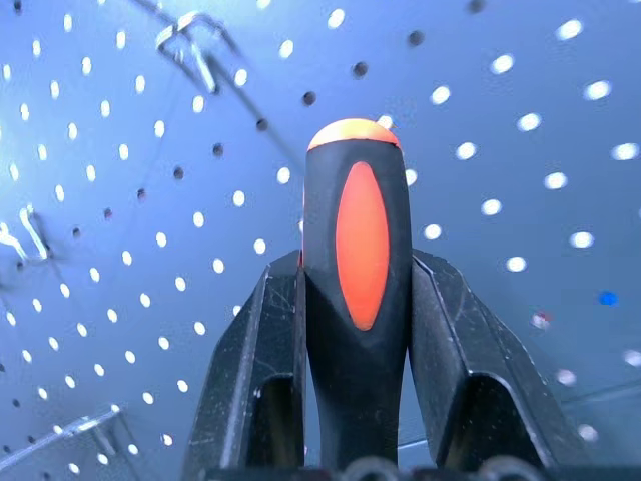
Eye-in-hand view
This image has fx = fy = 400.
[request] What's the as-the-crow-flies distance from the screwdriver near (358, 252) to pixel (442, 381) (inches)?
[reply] I'd say 1.1in.
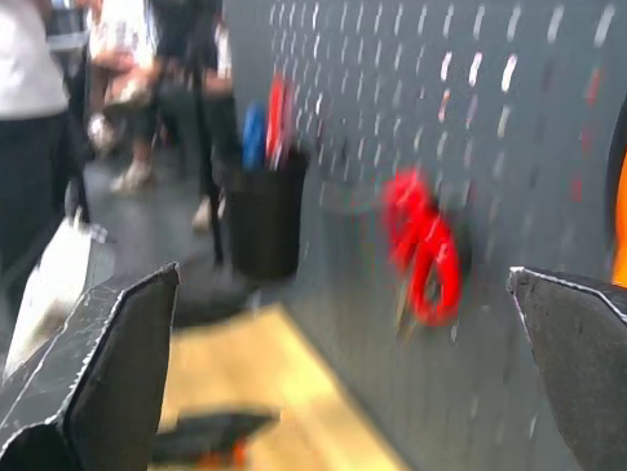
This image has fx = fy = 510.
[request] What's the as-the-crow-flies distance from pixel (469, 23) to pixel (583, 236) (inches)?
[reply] I'd say 5.0in.
